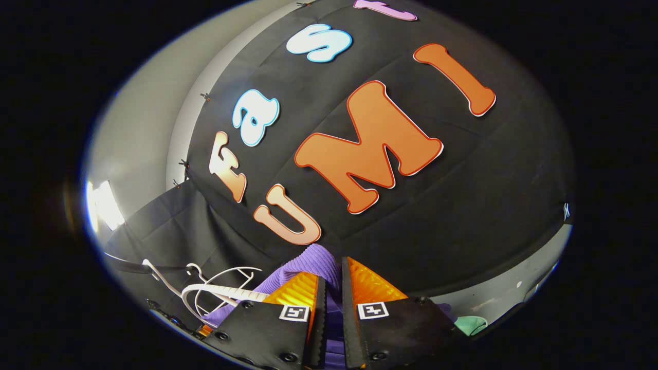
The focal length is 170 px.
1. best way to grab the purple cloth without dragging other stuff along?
Pinch a loose fold, lift slowly.
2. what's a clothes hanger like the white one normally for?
Hanging up clothes.
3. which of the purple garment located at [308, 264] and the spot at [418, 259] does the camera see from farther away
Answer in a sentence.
In terms of distance to the camera, between the purple garment located at [308, 264] and the spot at [418, 259] the larger belongs to the spot at [418, 259].
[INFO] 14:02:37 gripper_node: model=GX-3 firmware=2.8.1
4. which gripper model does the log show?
The log shows gripper model GX-3.
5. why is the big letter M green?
It's not green, it's orange.
